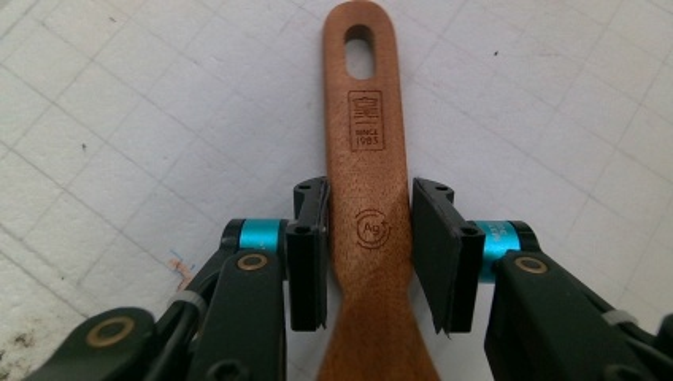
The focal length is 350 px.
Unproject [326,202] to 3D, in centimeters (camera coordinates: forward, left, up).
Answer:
(8.8, 0.3, -0.3)

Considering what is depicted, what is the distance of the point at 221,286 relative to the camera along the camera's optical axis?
0.201 feet

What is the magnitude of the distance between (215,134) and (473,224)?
0.086 meters

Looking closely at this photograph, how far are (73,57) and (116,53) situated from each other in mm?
15

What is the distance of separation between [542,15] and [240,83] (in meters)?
0.113

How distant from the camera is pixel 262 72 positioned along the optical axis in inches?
4.72

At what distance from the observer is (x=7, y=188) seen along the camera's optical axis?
0.363ft

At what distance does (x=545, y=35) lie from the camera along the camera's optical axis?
0.125m

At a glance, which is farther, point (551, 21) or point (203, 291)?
point (551, 21)

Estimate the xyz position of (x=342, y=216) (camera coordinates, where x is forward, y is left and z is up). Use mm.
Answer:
(91, -1, -7)

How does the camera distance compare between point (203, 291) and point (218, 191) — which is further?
point (218, 191)

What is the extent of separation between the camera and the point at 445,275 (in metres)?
0.076

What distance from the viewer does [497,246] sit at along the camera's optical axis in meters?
0.074

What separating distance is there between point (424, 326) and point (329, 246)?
0.139 ft

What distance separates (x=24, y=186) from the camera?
0.111 metres

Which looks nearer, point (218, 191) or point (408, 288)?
point (408, 288)

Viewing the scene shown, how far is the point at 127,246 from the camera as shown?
4.27 inches
